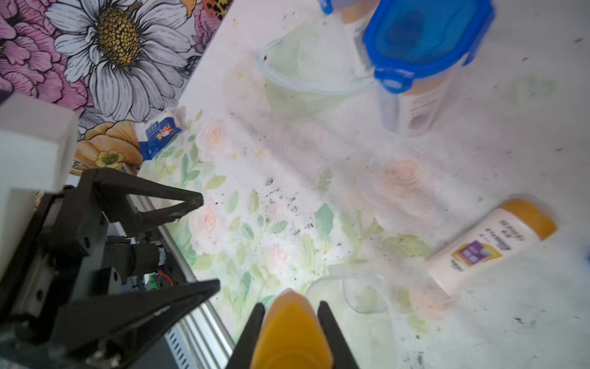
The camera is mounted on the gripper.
Estimate how far from the lens point (469, 310) is. Roughly is fine. Don't use digits.
Answer: twenty-four centimetres
What's the 3D distance point (469, 310) to point (533, 354)? Roughly is fine. Don't use digits.
Answer: six centimetres
Which of point (277, 29) and point (442, 308) is at the front, depth-wise?
Answer: point (442, 308)
